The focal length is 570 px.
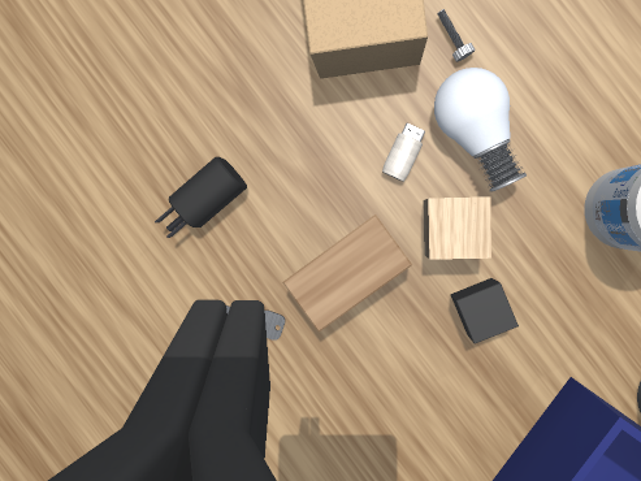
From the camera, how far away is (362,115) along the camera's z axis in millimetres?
392

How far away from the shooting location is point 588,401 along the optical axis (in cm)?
34.6

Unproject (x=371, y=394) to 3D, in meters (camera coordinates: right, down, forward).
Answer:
(0.036, 0.108, 0.399)

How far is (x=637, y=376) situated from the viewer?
0.38m

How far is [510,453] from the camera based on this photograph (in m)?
0.39

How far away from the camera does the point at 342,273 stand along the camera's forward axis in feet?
1.18

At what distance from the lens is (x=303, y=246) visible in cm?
40.0

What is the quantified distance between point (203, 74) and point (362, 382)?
0.800ft

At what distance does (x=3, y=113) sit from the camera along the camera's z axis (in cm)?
41.7

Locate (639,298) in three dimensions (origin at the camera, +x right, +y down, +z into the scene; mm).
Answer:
(216, 39, 379)

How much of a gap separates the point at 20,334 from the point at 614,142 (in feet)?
1.45

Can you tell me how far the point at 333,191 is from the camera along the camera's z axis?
0.40 m
